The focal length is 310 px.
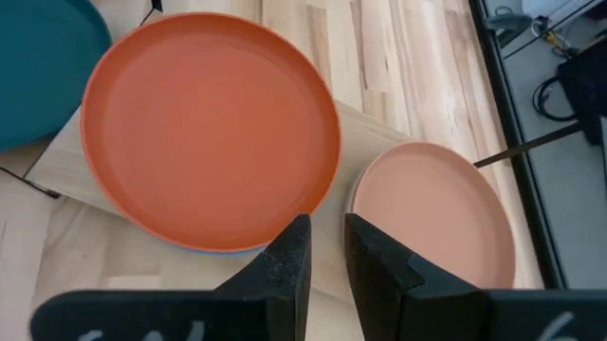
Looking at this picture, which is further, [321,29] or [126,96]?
[321,29]

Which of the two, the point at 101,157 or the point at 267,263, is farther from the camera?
the point at 101,157

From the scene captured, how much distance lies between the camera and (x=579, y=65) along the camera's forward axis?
1.86 m

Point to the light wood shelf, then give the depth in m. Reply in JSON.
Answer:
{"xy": [65, 162], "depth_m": 0.241}

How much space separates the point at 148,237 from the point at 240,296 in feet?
0.93

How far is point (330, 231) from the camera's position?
29.2cm

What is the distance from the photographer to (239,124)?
0.907ft

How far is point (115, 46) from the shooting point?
0.741 ft

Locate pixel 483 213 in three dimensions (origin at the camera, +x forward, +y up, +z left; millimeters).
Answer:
(329, -45, -196)

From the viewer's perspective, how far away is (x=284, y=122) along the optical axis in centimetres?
28.7

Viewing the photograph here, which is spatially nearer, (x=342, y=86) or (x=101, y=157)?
(x=101, y=157)

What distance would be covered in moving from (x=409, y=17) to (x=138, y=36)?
42.7 cm

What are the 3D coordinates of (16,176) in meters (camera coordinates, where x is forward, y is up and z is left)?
(0.262, -0.004, 0.247)

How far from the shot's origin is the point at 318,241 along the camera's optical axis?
285mm

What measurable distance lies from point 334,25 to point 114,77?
0.31 metres

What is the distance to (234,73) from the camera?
282 millimetres

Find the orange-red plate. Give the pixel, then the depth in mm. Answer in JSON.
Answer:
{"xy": [210, 123], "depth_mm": 267}

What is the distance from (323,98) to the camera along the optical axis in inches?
11.14

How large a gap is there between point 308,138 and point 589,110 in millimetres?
2316
